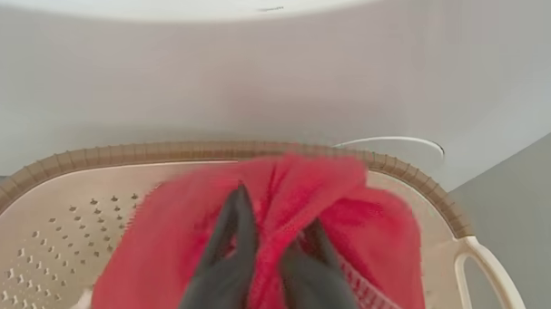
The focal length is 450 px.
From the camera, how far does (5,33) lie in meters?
0.21

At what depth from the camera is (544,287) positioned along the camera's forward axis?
0.46 metres

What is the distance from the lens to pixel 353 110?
30.6cm

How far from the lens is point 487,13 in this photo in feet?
0.76

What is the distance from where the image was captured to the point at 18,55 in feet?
0.74

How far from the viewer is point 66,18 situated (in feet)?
0.67
